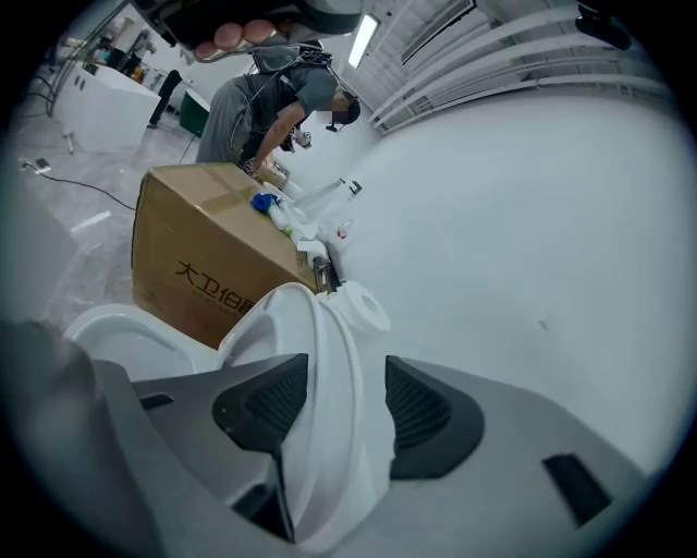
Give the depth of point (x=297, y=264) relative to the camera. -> That's 56.1 centimetres.
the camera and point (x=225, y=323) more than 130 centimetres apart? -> no
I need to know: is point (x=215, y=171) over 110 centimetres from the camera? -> no
